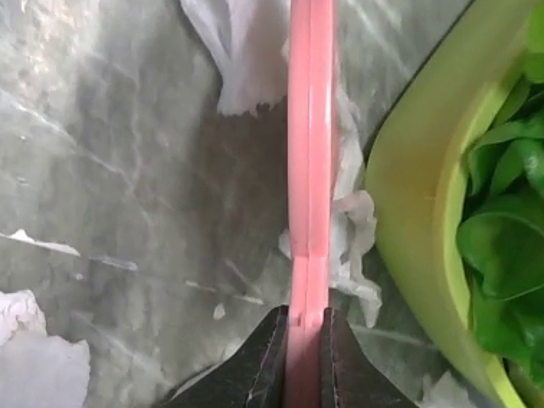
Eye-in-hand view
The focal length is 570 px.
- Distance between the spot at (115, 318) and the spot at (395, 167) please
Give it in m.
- About 0.127 m, straight-line.
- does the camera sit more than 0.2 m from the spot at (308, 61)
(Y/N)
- N
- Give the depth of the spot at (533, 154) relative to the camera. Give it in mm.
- Somewhere near 173 mm.
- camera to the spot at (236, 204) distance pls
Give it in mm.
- That's 241 mm.
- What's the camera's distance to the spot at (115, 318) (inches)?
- I'd say 8.7 in.
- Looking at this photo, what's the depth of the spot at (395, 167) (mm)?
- It's roughly 235 mm from the lens.
